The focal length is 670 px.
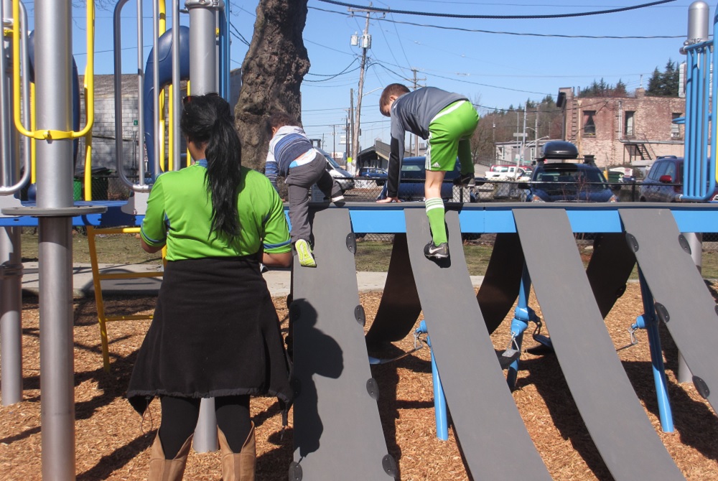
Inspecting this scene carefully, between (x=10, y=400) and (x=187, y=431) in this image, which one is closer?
(x=187, y=431)

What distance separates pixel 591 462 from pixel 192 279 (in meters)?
2.46

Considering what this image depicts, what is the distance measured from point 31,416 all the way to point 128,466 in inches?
38.5

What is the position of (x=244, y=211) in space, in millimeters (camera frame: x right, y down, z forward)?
(-413, -105, 2418)

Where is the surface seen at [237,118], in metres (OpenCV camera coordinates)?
(-2.40, -2.41, 13.19)

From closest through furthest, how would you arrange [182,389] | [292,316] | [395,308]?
[182,389]
[292,316]
[395,308]

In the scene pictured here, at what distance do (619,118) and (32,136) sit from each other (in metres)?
61.8

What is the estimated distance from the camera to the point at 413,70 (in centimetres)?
5538

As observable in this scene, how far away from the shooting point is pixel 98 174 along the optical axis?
15.0 metres

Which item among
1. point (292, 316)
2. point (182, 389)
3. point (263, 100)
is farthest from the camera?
point (263, 100)

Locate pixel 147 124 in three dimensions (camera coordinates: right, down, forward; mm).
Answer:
(-1288, -706, 4082)

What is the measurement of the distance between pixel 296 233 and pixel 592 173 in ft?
38.3

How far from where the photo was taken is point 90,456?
347 centimetres

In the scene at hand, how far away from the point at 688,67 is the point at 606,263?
63.6 inches

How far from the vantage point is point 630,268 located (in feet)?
15.6

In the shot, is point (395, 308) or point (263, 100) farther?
point (263, 100)

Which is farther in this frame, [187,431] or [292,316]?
[292,316]

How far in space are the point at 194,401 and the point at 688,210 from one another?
313cm

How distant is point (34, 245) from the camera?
12625mm

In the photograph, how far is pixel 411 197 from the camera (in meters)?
12.4

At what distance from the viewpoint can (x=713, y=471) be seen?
11.4 feet

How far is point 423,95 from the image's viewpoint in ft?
13.2

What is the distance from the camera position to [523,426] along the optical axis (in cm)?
301
